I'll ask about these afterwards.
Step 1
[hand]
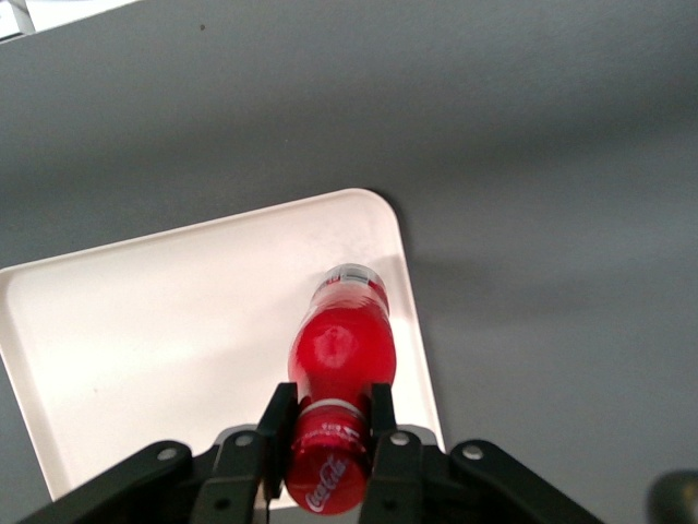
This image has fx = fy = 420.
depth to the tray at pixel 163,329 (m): 0.369
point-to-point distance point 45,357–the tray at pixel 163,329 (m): 0.120
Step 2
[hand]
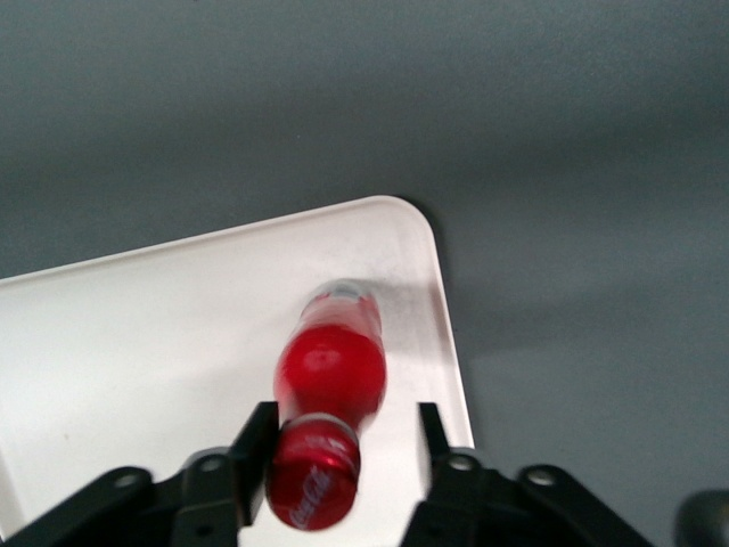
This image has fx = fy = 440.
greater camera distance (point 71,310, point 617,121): point 71,310
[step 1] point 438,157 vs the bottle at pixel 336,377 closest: bottle at pixel 336,377
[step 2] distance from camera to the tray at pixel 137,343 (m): 0.316
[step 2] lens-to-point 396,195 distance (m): 0.288
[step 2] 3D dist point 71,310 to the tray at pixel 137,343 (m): 0.054
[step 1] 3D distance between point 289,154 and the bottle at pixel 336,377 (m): 0.222
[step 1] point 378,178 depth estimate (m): 0.335
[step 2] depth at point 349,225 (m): 0.293
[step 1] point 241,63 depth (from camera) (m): 0.329
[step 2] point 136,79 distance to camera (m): 0.287
